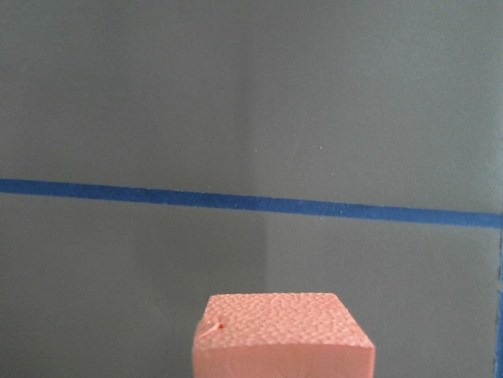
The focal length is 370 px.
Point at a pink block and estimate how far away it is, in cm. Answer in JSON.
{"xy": [280, 335], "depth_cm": 11.9}
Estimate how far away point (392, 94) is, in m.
0.247
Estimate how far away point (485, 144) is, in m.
0.246
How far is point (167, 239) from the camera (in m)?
0.243
